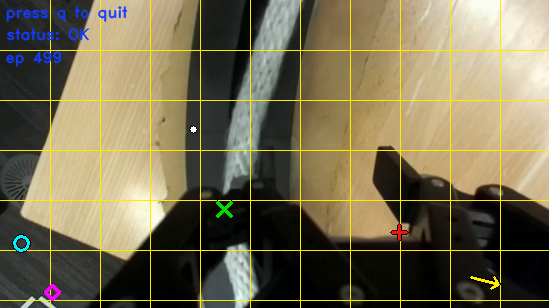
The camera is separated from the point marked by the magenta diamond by 51.2 inches.
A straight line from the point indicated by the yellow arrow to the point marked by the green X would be 3.3 inches long.
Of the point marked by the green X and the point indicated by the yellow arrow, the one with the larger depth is the point marked by the green X.
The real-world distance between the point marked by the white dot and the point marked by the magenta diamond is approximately 60.2 inches.
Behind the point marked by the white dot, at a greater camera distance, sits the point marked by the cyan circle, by 42.2 inches.
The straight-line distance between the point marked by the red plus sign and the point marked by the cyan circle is 59.8 inches.
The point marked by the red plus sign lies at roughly 11.1 inches from the camera.
